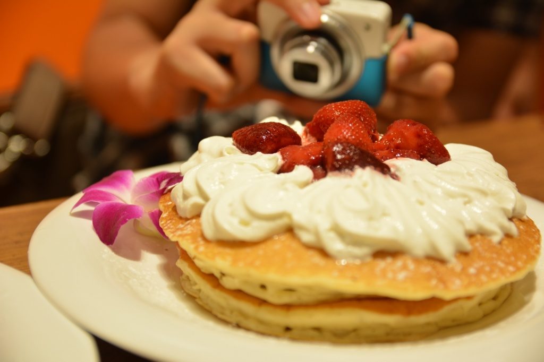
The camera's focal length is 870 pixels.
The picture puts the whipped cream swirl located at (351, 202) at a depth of 34.8 centimeters.
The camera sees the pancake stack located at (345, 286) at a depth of 33.1 centimeters.
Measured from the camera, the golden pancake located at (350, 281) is 33.2 centimeters away.
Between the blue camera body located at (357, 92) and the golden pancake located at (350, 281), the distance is 26.6 centimeters.
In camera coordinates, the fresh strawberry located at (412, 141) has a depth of 40.1 centimeters.
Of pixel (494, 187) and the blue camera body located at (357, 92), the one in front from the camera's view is pixel (494, 187).
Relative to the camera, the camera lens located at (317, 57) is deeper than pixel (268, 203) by 19.6 centimeters.
